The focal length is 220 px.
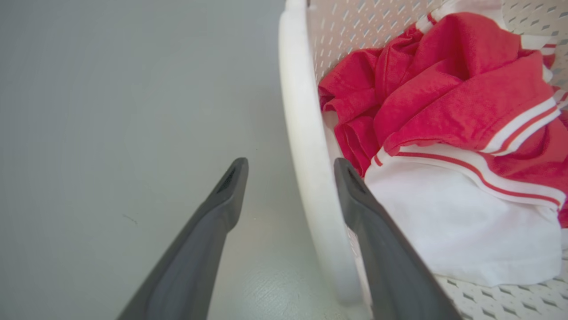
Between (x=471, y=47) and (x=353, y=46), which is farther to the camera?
(x=353, y=46)

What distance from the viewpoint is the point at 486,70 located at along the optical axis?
121mm

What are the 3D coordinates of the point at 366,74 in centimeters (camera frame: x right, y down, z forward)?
(6.7, -6.2, 17.1)

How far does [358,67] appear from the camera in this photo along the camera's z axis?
0.558ft

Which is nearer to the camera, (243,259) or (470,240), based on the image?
(470,240)

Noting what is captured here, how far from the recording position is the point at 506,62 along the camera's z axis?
0.398 feet

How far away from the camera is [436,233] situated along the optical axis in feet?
0.491

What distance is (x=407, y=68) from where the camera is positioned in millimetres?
156

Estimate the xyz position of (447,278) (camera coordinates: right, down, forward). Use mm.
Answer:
(114, 88, 143)

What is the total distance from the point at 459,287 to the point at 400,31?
7.38 inches

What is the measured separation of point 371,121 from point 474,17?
8.6cm

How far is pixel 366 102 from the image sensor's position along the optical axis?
0.555 feet

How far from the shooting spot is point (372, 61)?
16.5 centimetres

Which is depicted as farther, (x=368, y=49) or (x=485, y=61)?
(x=368, y=49)

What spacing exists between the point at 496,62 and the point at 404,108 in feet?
0.187

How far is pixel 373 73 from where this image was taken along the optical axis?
0.551 ft

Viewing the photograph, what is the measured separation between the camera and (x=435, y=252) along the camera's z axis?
0.150 m

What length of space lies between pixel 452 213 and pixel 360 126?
0.291 ft

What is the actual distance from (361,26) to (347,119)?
7.1 cm

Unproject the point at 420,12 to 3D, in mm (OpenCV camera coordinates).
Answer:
(102, -103, 154)
